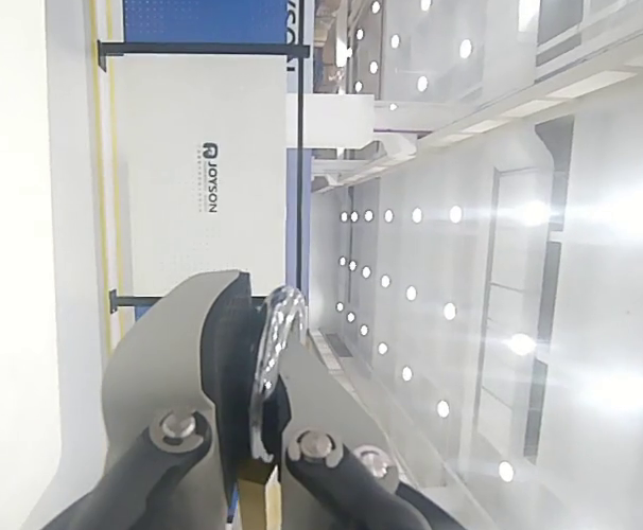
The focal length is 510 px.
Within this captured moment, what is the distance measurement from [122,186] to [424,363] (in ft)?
21.103

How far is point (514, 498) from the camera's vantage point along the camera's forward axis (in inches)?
248.84

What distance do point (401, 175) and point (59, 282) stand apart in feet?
23.790

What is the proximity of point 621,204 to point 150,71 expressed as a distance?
4332 millimetres

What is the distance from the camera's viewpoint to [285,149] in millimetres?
3022

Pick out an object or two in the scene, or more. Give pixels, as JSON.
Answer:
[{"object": "shackle", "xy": [274, 358]}]

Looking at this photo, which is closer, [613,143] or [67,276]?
[67,276]

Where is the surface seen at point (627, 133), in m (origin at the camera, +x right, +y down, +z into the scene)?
(2.782, -1.193, 4.964)

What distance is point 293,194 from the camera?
10.076 feet

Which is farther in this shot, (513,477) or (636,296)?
(513,477)

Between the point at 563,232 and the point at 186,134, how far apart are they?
14.123ft

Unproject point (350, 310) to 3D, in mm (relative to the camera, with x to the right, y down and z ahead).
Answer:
(541, 845, 9566)

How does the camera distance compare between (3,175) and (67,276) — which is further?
(67,276)

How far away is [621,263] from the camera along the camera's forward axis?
4.978m

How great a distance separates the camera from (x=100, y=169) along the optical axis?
2.892 meters

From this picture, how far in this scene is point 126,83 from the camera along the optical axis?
2.885m

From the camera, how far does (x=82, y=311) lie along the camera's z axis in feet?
8.477

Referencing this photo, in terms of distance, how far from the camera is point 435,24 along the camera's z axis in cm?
769.0
